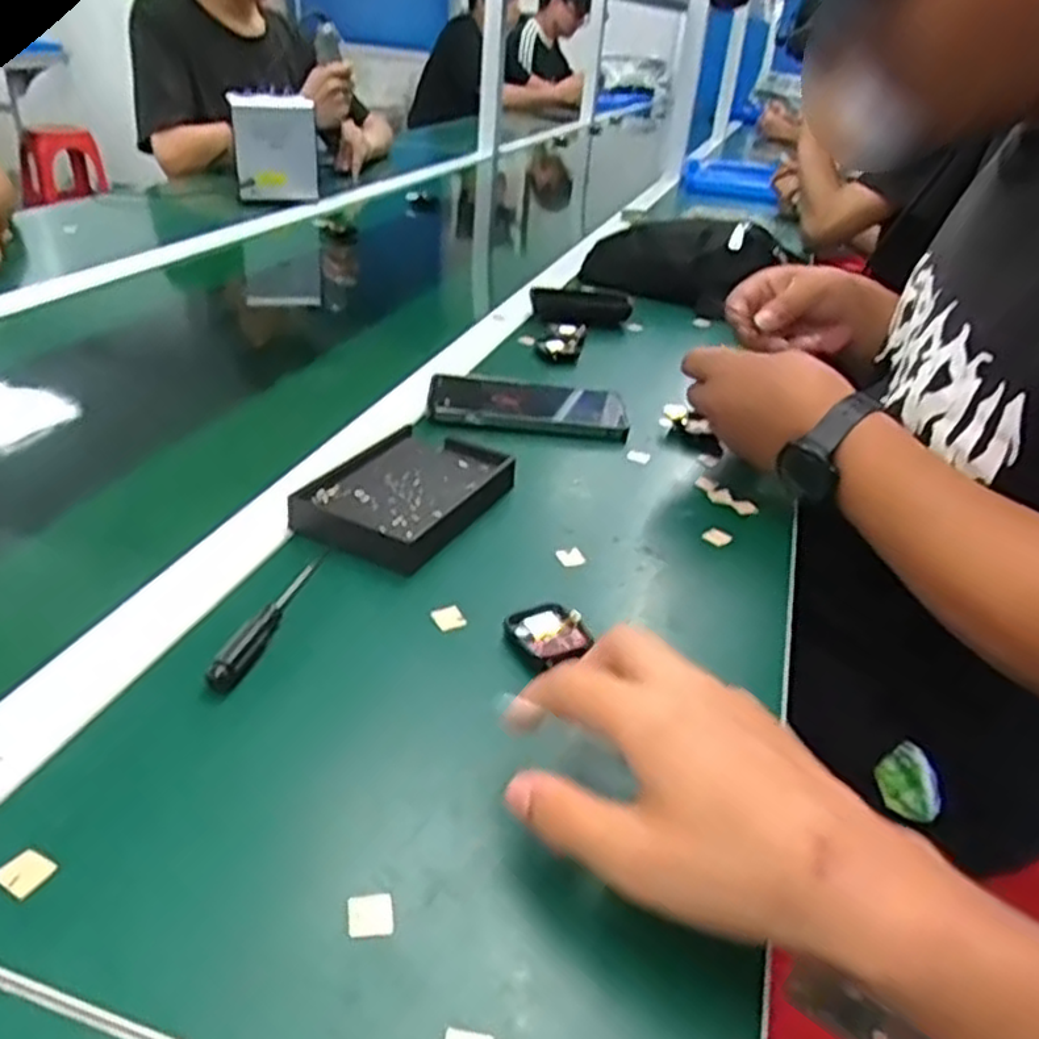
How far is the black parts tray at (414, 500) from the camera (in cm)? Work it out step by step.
Edges: (289, 527), (513, 460)
Actual size across the line of sight ≈ 15.5 cm
Size in the image = √((513 − 289)² + (527 − 460)²) = 234 px
Focal length ≈ 860 px
Distance from the camera = focal length × actual size ÷ size in the image = 860 × 15.5 ÷ 234 = 57.0 cm
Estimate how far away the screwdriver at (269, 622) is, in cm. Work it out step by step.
Edges: (323, 553), (211, 692)
Actual size across the line of sight ≈ 9.5 cm
Size in the image = √((323 − 211)² + (692 − 553)²) = 179 px
Distance from the camera = focal length × actual size ÷ size in the image = 860 × 9.5 ÷ 179 = 45.6 cm
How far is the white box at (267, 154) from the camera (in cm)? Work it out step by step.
Edges: (272, 94), (272, 203)
Actual size across the line of sight ≈ 17.4 cm
Size in the image = 203 − 94 = 109 px
Distance from the camera = focal length × actual size ÷ size in the image = 860 × 17.4 ÷ 109 = 137.3 cm
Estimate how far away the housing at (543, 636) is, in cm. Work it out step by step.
Edges: (509, 643), (581, 616)
Actual size across the line of sight ≈ 4.1 cm
Size in the image = √((581 − 509)² + (643 − 616)²) = 77 px
Distance from the camera = focal length × actual size ÷ size in the image = 860 × 4.1 ÷ 77 = 45.8 cm
